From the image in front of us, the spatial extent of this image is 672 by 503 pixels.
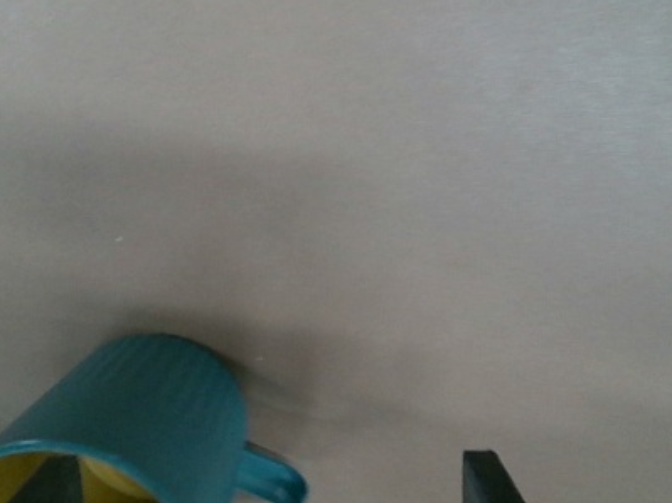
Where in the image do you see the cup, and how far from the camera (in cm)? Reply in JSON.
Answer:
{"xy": [135, 455], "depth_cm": 17.9}

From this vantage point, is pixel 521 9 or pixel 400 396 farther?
pixel 400 396

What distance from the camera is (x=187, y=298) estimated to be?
0.26 m

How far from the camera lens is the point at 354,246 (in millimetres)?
255

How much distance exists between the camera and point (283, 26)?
0.24 meters

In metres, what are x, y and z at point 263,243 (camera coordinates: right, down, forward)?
(-0.029, -0.003, 0.256)

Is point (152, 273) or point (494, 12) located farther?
point (152, 273)

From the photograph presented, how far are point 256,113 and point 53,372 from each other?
0.14 m

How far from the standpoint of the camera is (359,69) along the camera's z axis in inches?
9.52

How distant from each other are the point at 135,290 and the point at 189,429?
75mm

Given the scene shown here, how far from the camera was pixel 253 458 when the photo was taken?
0.867 feet

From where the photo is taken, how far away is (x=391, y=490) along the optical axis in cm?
27.5

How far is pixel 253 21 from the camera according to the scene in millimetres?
239

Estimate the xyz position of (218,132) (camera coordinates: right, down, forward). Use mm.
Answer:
(-45, -46, 248)

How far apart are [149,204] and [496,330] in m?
0.14

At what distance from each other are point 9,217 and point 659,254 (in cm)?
25.5

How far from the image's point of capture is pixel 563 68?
24.0 cm

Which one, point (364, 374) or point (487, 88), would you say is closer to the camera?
point (487, 88)
